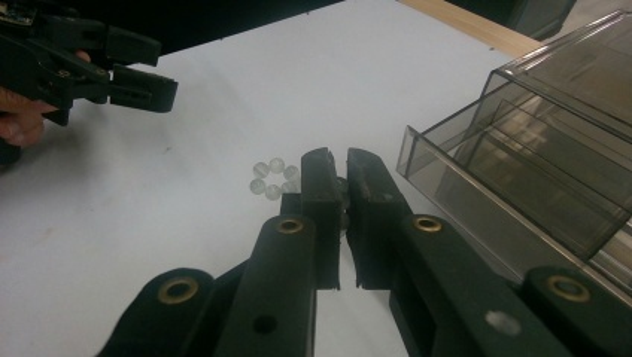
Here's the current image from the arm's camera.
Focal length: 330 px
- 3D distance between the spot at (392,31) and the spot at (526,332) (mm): 416
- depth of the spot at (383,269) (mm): 82
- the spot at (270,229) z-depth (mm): 72
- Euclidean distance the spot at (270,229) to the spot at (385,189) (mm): 31
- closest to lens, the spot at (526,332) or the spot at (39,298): spot at (526,332)
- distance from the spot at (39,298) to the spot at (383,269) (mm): 213
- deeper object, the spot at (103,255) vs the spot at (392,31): spot at (392,31)
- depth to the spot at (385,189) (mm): 84
